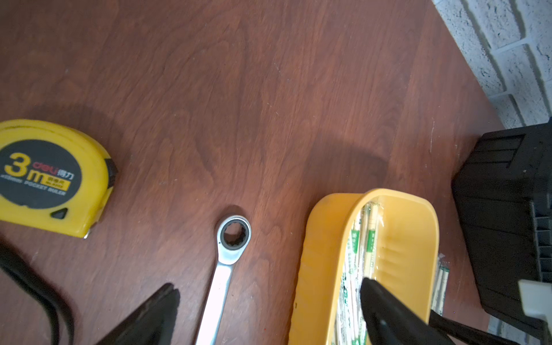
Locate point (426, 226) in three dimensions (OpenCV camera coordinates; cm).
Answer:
(18.6, 5.9, 23.4)

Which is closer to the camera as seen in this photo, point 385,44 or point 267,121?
point 267,121

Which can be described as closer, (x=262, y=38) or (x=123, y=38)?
(x=123, y=38)

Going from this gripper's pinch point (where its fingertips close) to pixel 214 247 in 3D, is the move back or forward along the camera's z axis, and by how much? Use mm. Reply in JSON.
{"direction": "forward", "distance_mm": 76}

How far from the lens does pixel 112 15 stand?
0.132 m

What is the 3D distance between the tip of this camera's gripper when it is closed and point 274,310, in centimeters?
13.6

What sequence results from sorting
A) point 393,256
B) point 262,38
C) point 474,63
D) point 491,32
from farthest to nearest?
point 474,63 > point 491,32 > point 393,256 > point 262,38

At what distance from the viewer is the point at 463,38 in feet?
1.275

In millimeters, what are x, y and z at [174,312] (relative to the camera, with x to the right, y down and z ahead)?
(-46, 60, 90)

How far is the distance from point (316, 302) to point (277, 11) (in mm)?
260

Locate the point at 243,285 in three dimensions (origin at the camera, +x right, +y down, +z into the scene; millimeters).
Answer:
(-28, 100, 186)

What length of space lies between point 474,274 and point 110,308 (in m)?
0.669

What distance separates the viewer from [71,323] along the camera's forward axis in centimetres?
12.8

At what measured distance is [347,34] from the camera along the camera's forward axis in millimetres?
235

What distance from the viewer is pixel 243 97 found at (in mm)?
178

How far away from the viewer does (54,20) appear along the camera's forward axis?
0.120 metres

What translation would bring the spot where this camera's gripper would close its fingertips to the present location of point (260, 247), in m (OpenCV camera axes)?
(-0.012, 0.017, 0.097)

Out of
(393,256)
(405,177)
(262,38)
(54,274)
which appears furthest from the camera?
(405,177)

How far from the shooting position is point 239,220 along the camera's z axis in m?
0.172

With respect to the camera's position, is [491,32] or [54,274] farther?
[491,32]

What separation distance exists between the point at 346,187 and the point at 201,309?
19.7cm

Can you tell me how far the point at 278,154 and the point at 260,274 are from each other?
11.5cm

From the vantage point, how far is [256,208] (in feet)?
0.619

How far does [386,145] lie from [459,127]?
240 millimetres

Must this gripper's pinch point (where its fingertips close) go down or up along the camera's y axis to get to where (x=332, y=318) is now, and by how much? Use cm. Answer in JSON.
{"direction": "down", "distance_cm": 5.8}

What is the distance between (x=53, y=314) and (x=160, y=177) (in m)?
0.101

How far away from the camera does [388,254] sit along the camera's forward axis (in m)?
0.265
